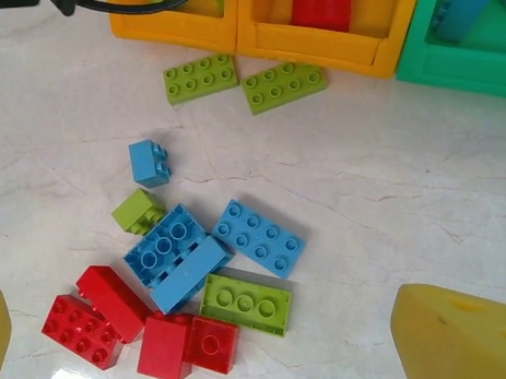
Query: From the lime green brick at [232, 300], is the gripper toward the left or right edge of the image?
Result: left
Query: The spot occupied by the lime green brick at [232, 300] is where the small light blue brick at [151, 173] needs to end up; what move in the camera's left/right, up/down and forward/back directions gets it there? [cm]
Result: right by 6.2cm; down by 9.3cm; back by 2.6cm
